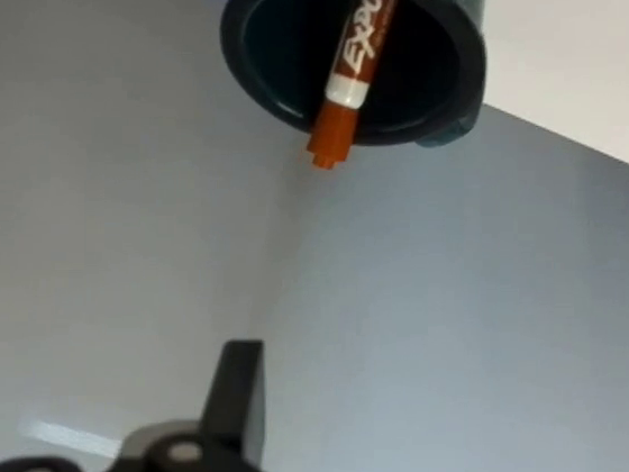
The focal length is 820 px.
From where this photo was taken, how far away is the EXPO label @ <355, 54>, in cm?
The camera is 34.4 centimetres from the EXPO label @ <355, 54>.
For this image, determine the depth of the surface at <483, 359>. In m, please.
Estimated at 1.151 metres.
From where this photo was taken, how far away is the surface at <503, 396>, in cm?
Around 114.3 centimetres.
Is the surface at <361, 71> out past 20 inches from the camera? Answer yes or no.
No
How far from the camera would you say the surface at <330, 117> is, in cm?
35.0 centimetres or so.
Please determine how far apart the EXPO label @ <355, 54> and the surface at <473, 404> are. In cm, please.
Somewhere around 86.2 centimetres.
